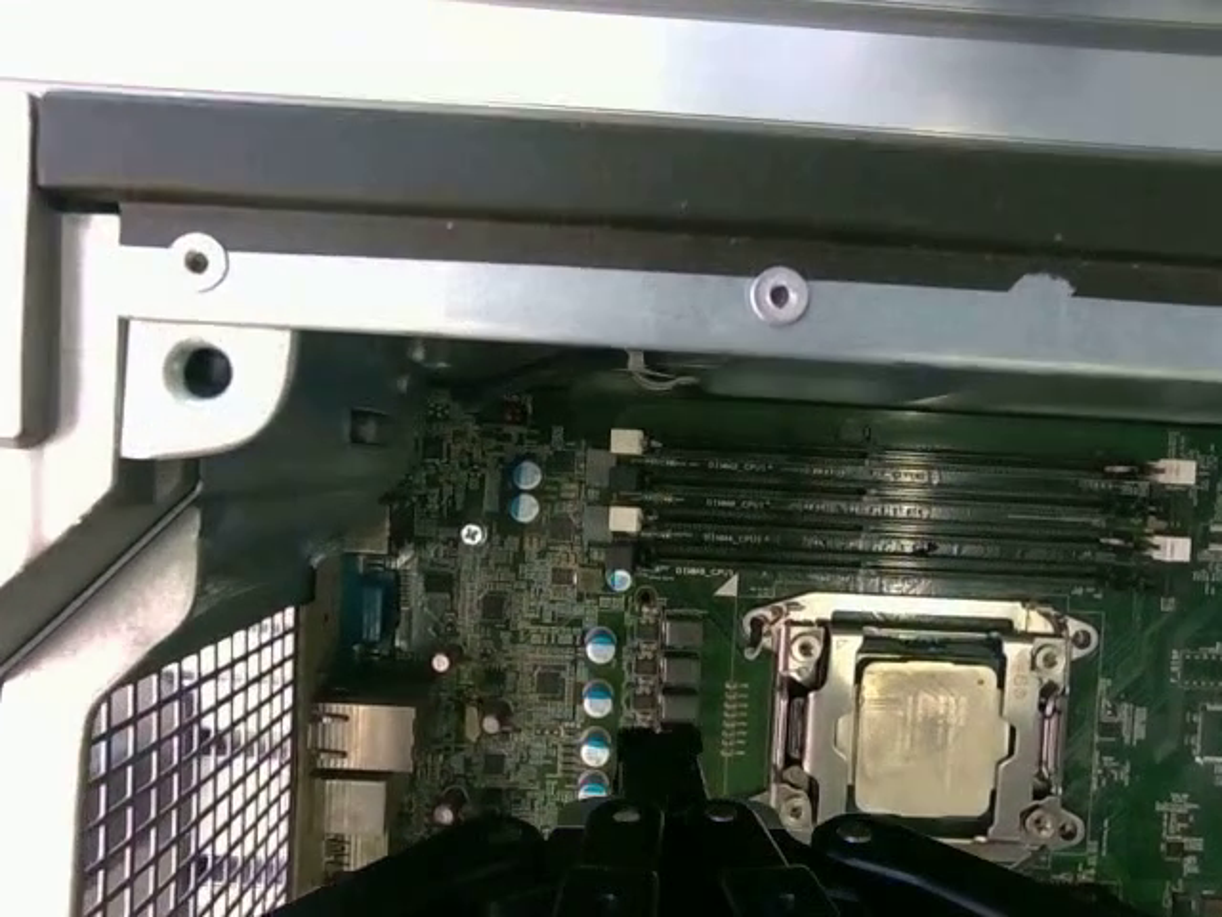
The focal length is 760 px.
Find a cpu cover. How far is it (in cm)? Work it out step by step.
Pixel: (818, 736)
Edges: (771, 716), (1061, 736)
Apparent size = √((1061 - 771)² + (736 - 716)²) = 291 px
Real size ≈ 8.2 cm
Distance = focal length · real size / apparent size = 760 · 8.2 / 291 = 21.4 cm
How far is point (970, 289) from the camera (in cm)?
6.5
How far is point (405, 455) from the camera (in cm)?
16.2
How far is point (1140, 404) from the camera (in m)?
0.194
